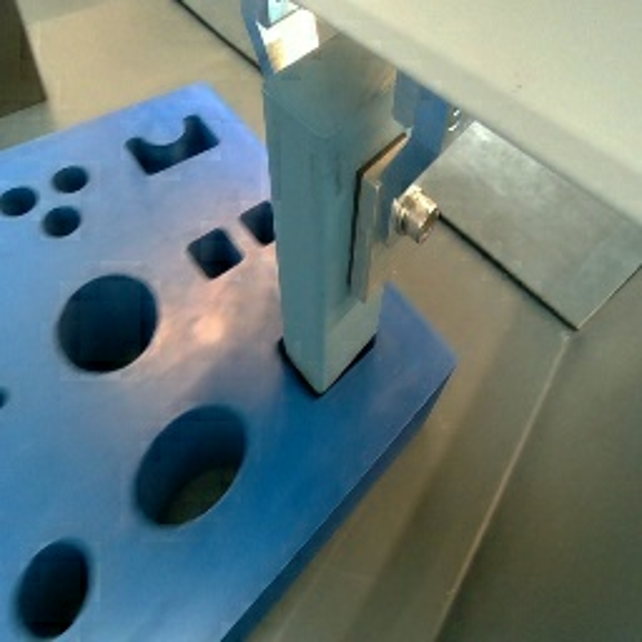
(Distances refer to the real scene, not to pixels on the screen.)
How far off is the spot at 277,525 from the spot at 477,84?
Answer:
4.7in
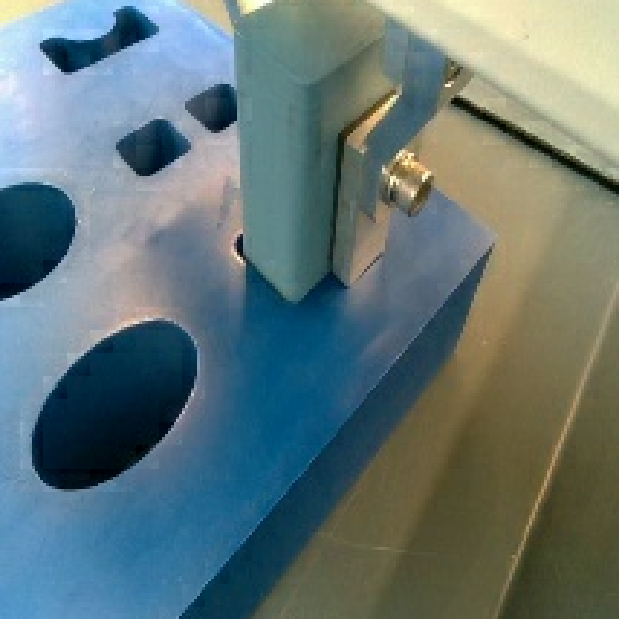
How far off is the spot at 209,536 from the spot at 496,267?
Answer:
6.6in
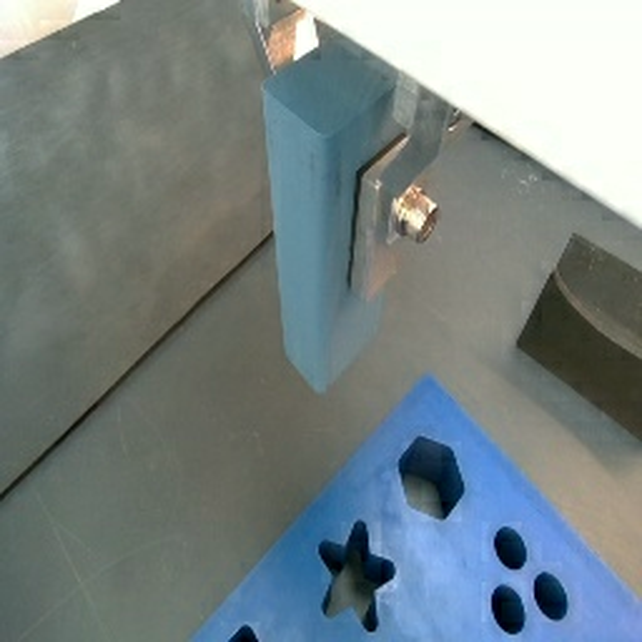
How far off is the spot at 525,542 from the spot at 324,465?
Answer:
5.6in
